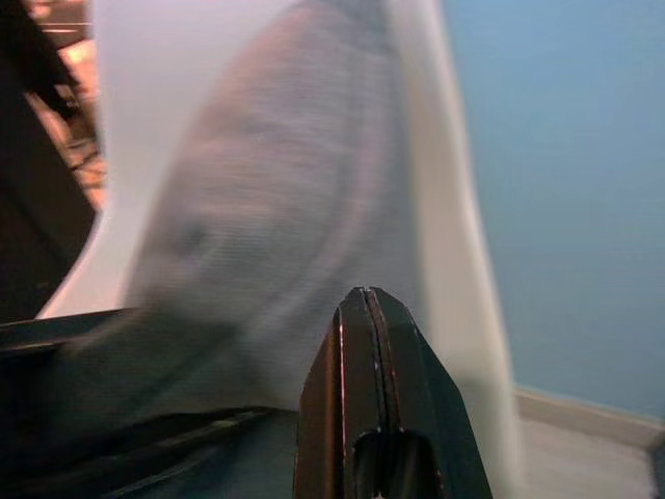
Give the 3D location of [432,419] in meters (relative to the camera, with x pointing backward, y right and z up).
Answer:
(-0.069, 0.016, -0.028)

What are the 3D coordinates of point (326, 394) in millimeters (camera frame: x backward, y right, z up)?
(-72, -1, -25)

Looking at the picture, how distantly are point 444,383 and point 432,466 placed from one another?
14mm

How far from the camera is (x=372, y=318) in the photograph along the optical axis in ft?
0.305

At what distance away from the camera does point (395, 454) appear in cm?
7.0

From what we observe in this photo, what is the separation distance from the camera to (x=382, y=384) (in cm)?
7.3

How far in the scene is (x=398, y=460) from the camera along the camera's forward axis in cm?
7.3

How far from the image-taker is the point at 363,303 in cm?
10.0

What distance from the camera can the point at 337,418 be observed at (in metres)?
0.068

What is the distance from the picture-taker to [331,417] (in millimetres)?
68

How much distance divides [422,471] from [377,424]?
0.055 ft

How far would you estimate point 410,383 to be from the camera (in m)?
0.073

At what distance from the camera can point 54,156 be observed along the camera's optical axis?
0.916 metres

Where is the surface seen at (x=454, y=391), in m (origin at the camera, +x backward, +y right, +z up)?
(-0.079, 0.023, -0.027)
